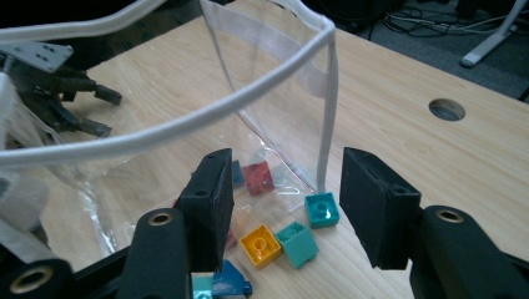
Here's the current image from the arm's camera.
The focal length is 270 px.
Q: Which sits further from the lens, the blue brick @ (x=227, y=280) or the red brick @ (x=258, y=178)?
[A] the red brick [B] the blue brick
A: A
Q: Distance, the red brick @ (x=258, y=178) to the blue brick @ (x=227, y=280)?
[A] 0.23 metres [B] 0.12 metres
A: B
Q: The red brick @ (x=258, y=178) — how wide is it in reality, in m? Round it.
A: 0.03 metres
